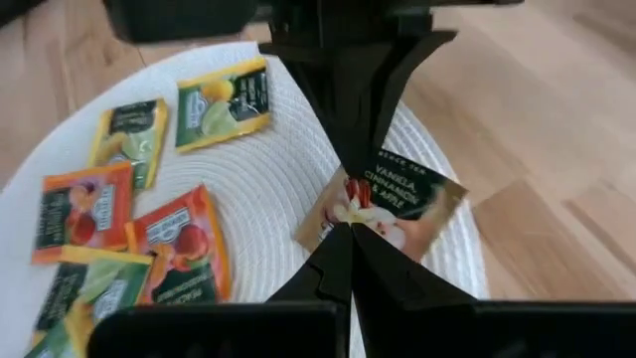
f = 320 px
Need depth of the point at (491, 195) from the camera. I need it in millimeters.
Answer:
About 169 mm
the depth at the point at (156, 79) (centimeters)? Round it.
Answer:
About 27 cm
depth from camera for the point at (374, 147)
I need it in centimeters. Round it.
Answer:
About 16 cm
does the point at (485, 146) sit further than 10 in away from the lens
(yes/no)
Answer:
No
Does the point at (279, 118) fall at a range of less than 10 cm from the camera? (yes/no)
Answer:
No
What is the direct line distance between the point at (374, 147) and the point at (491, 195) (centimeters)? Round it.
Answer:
About 7 cm
